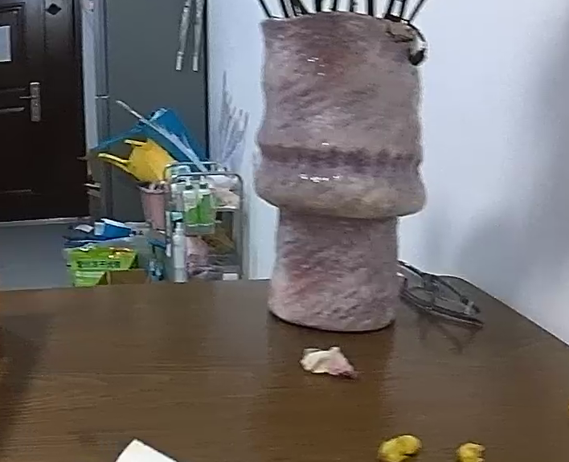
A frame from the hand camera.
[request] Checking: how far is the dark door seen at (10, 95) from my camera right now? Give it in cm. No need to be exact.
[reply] From where the picture was taken, the dark door seen at (10, 95) is about 429 cm away.
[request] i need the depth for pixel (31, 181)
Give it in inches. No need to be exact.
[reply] Pixel (31, 181) lies at roughly 176 in from the camera.
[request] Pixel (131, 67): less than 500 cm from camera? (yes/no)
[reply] yes
